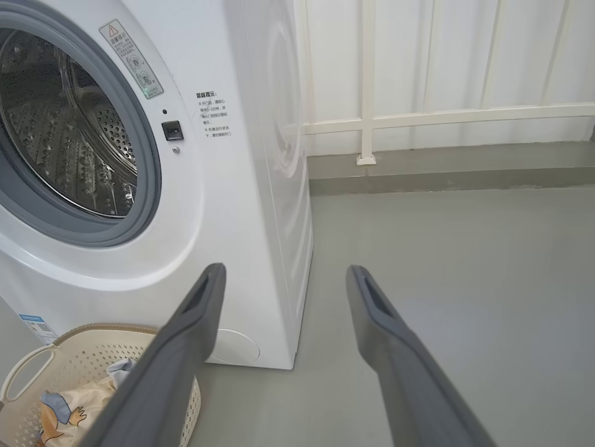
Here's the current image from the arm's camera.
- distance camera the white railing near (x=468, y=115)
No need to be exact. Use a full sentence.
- From the lens, the white railing near (x=468, y=115) is about 41 inches away.
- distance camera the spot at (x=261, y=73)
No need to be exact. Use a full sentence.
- From the lens, the spot at (x=261, y=73) is about 14 inches away.
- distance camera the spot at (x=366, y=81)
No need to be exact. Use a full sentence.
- From the lens, the spot at (x=366, y=81) is about 41 inches away.
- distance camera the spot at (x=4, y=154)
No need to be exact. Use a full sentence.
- From the lens, the spot at (x=4, y=154) is about 18 inches away.
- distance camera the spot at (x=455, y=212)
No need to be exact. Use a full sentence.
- From the lens, the spot at (x=455, y=212) is about 38 inches away.
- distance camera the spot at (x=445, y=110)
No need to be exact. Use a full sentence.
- From the lens, the spot at (x=445, y=110) is about 43 inches away.
